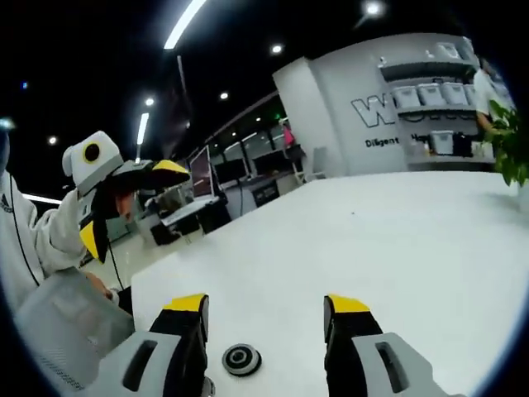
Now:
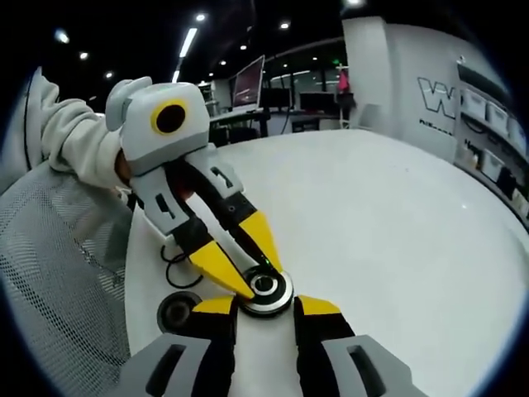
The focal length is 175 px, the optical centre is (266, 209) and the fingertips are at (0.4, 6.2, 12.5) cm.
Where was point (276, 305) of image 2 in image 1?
[248, 367]
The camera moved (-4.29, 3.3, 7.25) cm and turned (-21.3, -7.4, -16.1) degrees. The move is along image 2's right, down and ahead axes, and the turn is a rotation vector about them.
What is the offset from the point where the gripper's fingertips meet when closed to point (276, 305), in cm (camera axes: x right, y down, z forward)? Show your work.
Same point in image 1: (248, 367)
Lens distortion: too large to triangulate
Depth by eye: about 10.4 cm
Right of the camera: about 0.6 cm
Down from the camera: about 6.3 cm
From the fingertips = (right, down, depth) - fingertips = (0.6, 6.3, 10.4) - (0.4, 6.2, 12.5) = (0.2, 0.1, -2.1) cm
Between the fingers? yes
